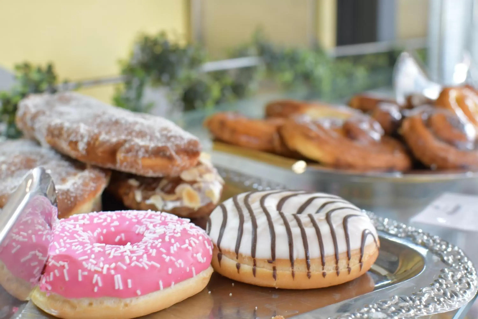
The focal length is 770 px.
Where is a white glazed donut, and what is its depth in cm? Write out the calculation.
Position in the image: (291, 239)
Opposite edges: (208, 233), (379, 243)
Size in pixels = sqrt((379 - 208)**2 + (243 - 233)**2) = 171 px
Actual size ~ 9.3 cm
Depth = focal length * actual size / size in pixels = 770 * 9.3 / 171 = 41.9 cm
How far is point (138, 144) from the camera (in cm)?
48.5
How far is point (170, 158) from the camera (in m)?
0.48
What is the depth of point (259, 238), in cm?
41.6
